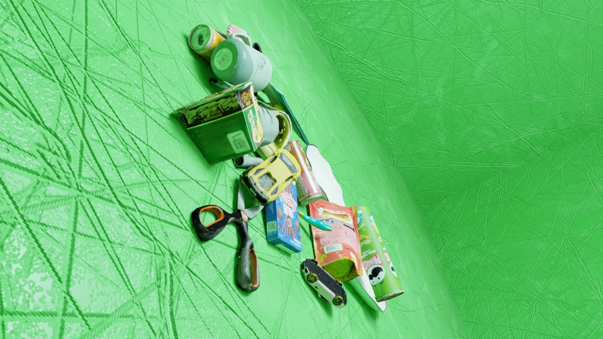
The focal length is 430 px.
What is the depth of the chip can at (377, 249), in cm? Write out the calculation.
Edges: (356, 207), (394, 297)
Real size parallel to the image plane ≈ 24.5 cm
Size in the image = sqrt((394 - 356)^2 + (297 - 207)^2) = 98 px
Distance = focal length * real size / size in the image = 430 * 24.5 / 98 = 107.5 cm
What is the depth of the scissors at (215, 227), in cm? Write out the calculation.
Edges: (195, 208), (258, 286)
Real size parallel to the image plane ≈ 15.4 cm
Size in the image = sqrt((258 - 195)^2 + (286 - 208)^2) = 100 px
Distance = focal length * real size / size in the image = 430 * 15.4 / 100 = 66.2 cm
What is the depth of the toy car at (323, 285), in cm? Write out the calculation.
Edges: (301, 263), (346, 304)
Real size parallel to the image plane ≈ 11.7 cm
Size in the image = sqrt((346 - 301)^2 + (304 - 263)^2) = 61 px
Distance = focal length * real size / size in the image = 430 * 11.7 / 61 = 82.5 cm
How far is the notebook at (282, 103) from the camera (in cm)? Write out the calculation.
Edges: (267, 84), (308, 145)
Real size parallel to the image plane ≈ 17.7 cm
Size in the image = sqrt((308 - 267)^2 + (145 - 84)^2) = 73 px
Distance = focal length * real size / size in the image = 430 * 17.7 / 73 = 104.3 cm
